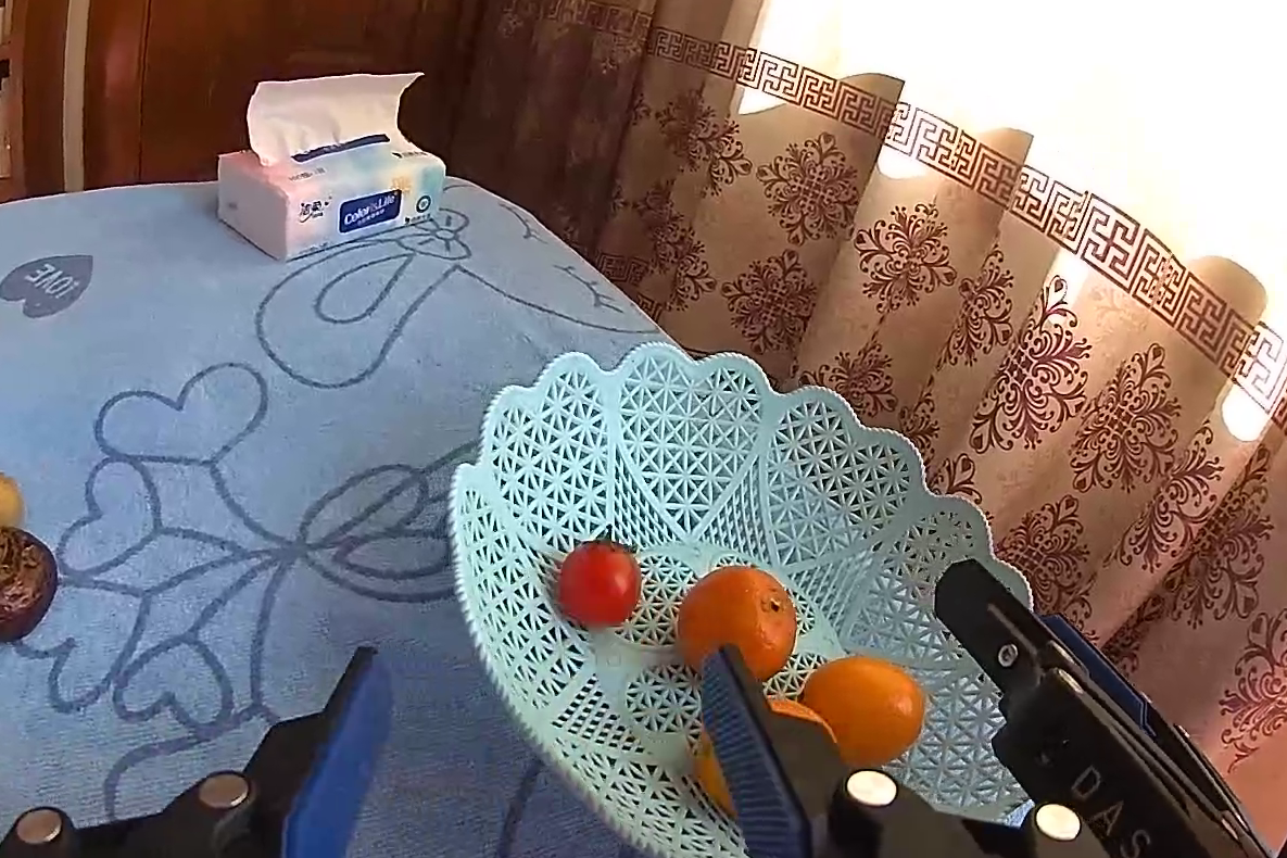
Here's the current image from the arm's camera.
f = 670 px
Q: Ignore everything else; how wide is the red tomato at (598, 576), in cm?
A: 2.6 cm
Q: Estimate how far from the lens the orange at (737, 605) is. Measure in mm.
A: 197 mm
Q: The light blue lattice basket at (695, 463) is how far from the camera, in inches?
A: 10.7 in
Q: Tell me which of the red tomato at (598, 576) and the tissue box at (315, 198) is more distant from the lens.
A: the tissue box
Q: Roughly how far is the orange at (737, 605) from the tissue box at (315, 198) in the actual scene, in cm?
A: 31.4 cm
